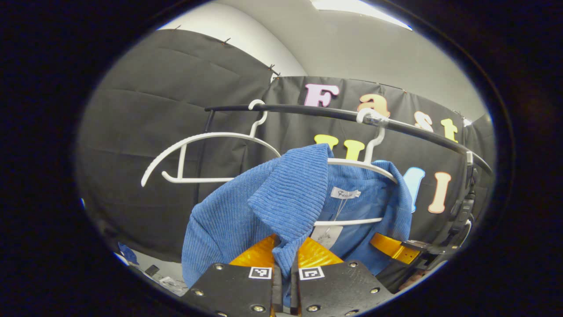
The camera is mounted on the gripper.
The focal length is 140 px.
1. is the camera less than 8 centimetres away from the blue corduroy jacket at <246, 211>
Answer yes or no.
No
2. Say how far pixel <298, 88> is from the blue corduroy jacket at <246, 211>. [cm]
~122.2 centimetres
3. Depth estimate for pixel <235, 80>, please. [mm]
~923 millimetres
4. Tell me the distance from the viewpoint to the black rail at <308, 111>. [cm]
~24.1 centimetres
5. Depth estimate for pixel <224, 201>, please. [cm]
~14.4 centimetres
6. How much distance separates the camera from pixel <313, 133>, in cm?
~99.0 centimetres
